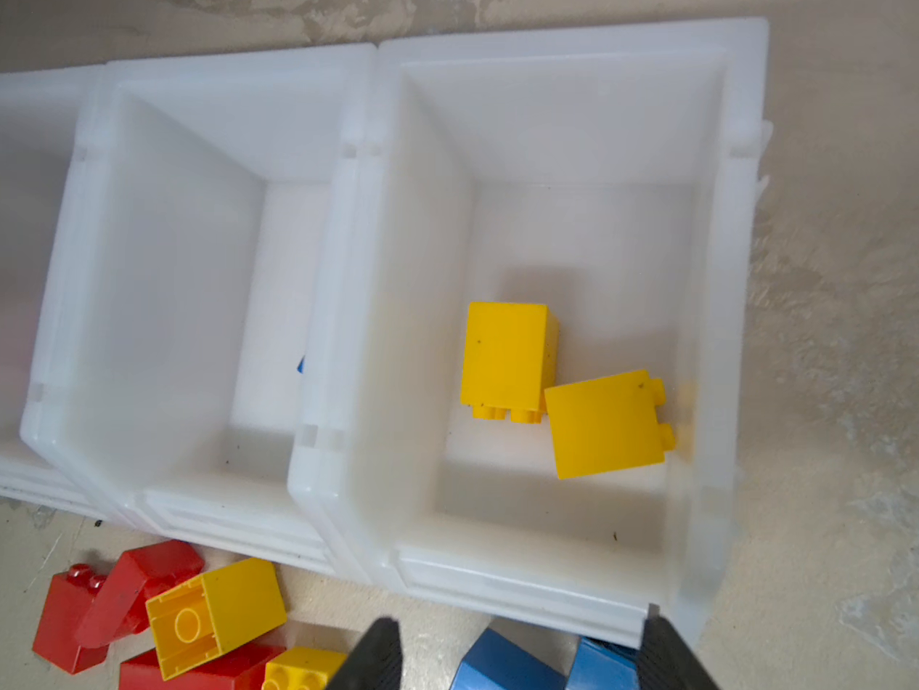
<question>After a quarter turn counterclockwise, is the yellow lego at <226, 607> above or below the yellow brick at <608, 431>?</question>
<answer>below</answer>
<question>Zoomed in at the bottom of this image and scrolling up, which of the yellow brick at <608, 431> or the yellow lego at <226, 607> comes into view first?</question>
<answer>the yellow lego</answer>
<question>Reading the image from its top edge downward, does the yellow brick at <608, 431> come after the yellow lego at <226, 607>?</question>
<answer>no</answer>
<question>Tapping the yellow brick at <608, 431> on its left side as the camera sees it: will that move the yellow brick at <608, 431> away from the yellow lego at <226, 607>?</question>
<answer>yes</answer>
